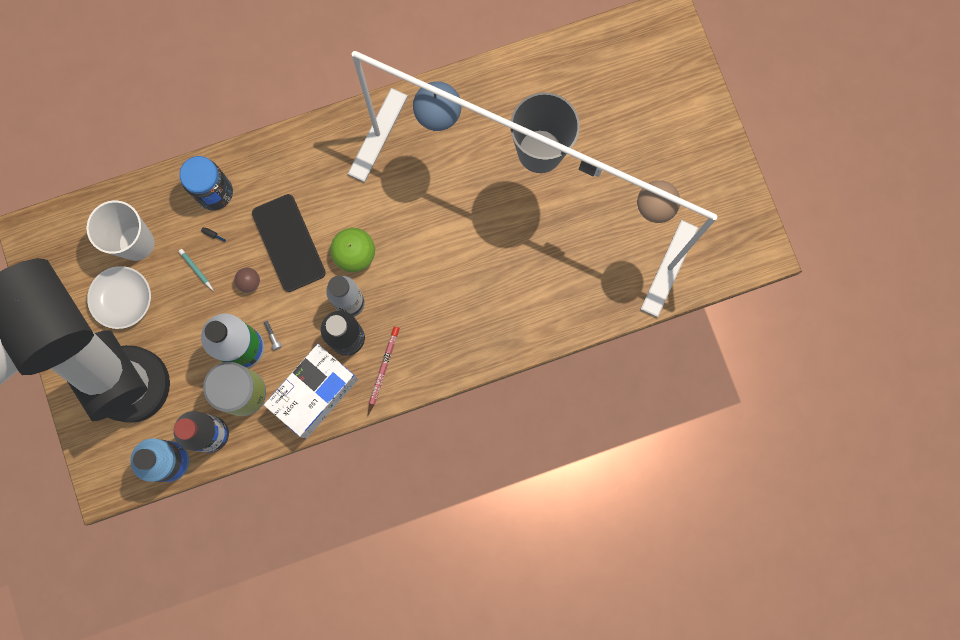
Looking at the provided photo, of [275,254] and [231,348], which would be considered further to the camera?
[275,254]

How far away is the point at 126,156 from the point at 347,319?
1352 millimetres

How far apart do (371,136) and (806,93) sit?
4.647 ft

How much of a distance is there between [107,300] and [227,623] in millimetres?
1100

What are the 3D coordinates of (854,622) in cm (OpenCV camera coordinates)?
(86.8, 70.1, 260.4)

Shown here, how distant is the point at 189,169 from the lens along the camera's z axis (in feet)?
5.593

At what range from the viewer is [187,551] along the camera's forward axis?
8.618 ft

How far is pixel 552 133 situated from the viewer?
1.586 m

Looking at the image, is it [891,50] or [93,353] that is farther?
[891,50]

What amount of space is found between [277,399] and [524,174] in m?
0.533

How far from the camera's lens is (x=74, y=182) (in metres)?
2.759

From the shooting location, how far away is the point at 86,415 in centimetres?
176.0

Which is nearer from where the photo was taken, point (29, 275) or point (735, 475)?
point (29, 275)

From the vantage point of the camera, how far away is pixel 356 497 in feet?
8.681

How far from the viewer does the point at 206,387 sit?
1656 mm

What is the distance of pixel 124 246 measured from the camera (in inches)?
70.71

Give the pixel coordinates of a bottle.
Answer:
[201, 432]

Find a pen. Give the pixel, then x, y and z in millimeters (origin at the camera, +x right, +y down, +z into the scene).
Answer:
(195, 268), at (-452, -82, 1787)

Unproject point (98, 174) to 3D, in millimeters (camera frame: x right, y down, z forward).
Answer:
(-938, -358, 2762)
